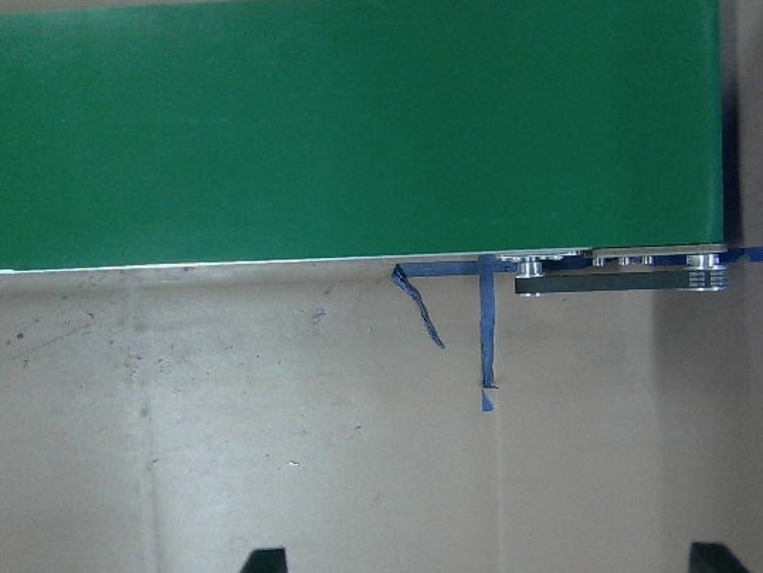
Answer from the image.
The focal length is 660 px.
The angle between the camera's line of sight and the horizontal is 84 deg.
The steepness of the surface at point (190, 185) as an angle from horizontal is 1 deg.
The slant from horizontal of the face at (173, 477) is 0 deg.
